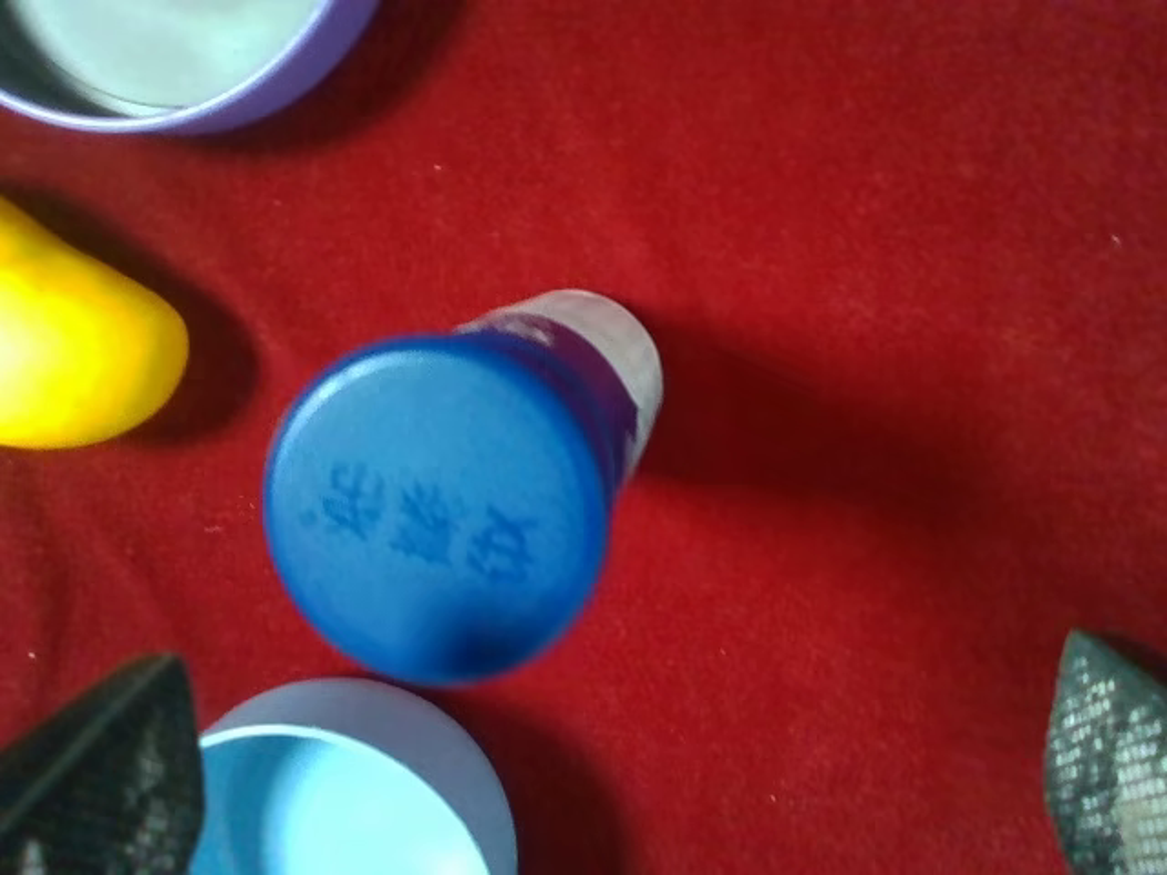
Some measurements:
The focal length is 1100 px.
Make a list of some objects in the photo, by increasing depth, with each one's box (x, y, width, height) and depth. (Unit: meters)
yellow object: [0, 199, 188, 249]; 0.293 m
purple bowl: [0, 0, 381, 135]; 0.323 m
light blue cup: [190, 680, 328, 195]; 0.351 m

